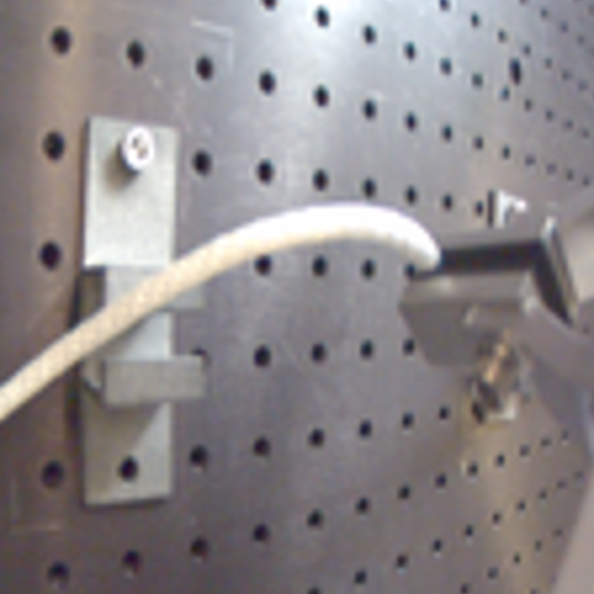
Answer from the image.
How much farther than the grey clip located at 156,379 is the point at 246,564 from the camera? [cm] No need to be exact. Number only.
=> 5
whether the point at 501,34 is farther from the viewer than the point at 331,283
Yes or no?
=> Yes.
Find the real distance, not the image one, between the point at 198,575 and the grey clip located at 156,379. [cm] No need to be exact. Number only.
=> 7
